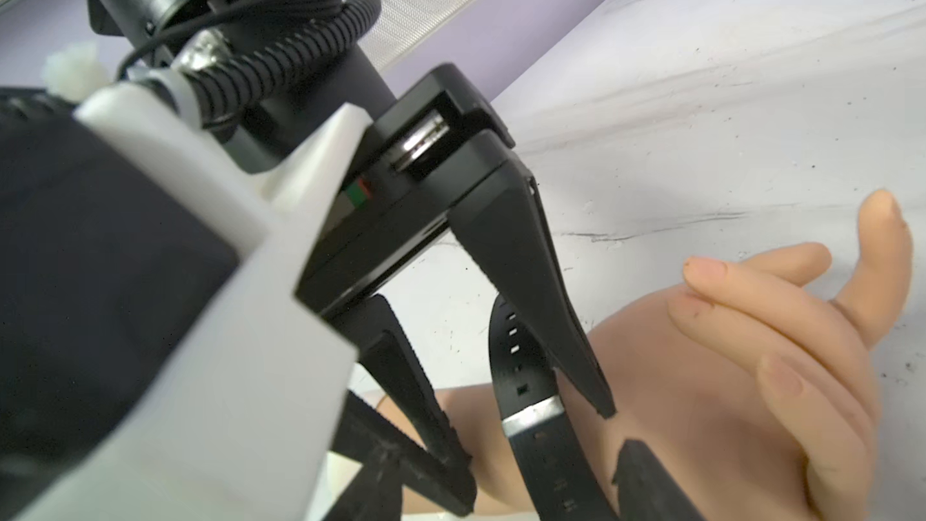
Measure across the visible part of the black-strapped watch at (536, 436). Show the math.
Actual size ≈ 2.0 cm
Edge pixels: (511, 447), (569, 422)
Apparent size = sqrt((569 - 511)^2 + (447 - 422)^2) = 63 px
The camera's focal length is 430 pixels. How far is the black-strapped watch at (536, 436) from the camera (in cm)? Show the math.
Distance from the camera = focal length * actual size / apparent size = 430 * 2.0 / 63 = 13.7 cm
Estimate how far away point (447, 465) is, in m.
0.146
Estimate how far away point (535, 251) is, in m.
0.110
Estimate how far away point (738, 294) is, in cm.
13.0
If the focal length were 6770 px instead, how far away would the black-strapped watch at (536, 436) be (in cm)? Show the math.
Distance from the camera = focal length * actual size / apparent size = 6770 * 2.0 / 63 = 214.9 cm
